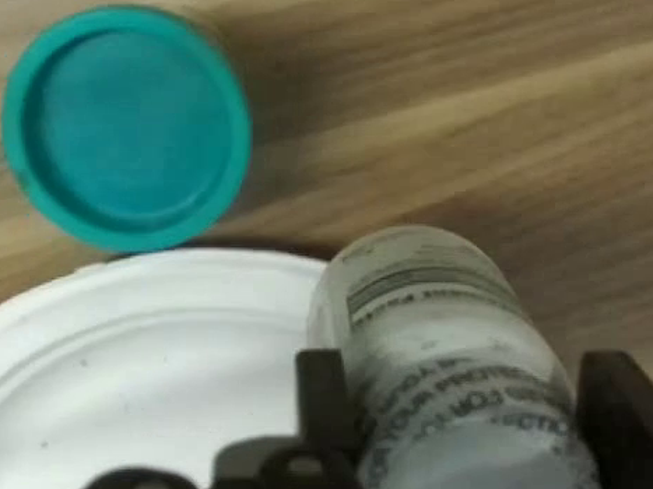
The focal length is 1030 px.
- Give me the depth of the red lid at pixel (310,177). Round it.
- No red lid in view, so I can't say.
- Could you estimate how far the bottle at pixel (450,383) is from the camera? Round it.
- About 15 centimeters
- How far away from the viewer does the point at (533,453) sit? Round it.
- About 15 centimeters
